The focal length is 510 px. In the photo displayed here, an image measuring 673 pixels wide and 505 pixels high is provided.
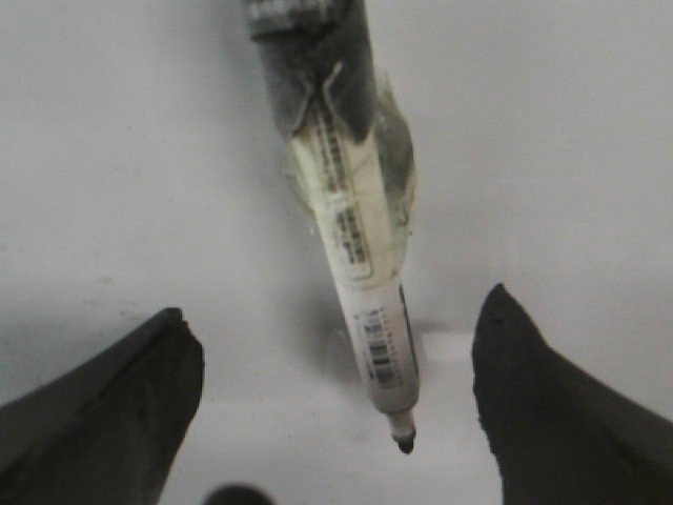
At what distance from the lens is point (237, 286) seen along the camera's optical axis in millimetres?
138

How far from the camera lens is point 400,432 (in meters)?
0.14

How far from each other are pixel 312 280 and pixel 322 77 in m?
0.06

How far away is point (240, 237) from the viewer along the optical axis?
5.18 inches

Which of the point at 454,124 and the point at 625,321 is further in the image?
the point at 625,321

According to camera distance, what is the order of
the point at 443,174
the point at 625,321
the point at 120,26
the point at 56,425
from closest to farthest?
the point at 56,425 < the point at 120,26 < the point at 443,174 < the point at 625,321

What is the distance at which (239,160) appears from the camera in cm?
12.3

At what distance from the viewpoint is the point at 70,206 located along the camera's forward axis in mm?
125

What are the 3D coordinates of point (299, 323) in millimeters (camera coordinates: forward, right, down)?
(144, -11, 26)

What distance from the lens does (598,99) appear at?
0.12 meters

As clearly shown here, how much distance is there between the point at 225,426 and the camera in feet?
0.52

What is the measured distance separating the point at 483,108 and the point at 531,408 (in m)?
0.07

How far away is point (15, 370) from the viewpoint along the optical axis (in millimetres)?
143

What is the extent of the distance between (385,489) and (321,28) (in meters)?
0.15

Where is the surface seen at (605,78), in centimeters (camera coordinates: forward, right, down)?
(12.3, 6.3, -3.6)

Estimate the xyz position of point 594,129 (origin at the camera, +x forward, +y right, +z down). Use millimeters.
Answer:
(128, 63, -24)

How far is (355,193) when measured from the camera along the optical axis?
102 millimetres

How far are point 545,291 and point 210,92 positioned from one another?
105 mm

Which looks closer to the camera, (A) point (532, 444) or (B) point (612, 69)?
(A) point (532, 444)

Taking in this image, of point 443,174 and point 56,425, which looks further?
point 443,174

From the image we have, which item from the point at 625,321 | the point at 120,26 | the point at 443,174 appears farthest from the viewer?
the point at 625,321

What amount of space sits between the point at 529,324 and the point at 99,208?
0.333ft
